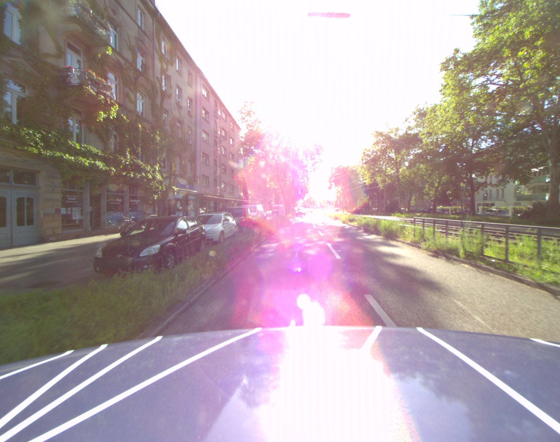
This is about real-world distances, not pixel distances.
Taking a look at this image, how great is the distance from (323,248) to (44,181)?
1335cm

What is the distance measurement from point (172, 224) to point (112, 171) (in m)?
9.67

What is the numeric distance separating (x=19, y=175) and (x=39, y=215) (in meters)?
2.28

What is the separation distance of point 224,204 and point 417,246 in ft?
110

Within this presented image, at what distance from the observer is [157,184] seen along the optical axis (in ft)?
66.7

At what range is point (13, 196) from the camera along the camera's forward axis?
434 inches

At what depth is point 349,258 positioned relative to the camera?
803 cm

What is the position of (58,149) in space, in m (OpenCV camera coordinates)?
(-10.67, -3.51, 12.29)

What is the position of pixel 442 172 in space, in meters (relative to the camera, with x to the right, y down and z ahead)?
(22.02, -6.45, 29.29)

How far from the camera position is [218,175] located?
34.0 meters

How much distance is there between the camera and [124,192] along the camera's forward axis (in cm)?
1719

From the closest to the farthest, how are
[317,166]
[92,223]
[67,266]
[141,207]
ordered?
[67,266] < [92,223] < [141,207] < [317,166]

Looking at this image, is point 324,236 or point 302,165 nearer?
point 324,236

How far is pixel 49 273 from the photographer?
25.0ft

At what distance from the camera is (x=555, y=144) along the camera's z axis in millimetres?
16391

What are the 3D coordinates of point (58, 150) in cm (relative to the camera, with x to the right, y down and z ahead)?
(-1069, -347, 1232)

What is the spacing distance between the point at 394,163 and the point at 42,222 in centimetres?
5472

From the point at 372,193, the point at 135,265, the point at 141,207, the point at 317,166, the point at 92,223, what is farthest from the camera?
the point at 372,193

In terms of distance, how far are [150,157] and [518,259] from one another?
72.9 ft

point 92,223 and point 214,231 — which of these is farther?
point 92,223

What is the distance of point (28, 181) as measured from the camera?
12192 millimetres

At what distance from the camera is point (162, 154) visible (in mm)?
20926

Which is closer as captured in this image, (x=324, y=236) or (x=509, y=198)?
(x=324, y=236)
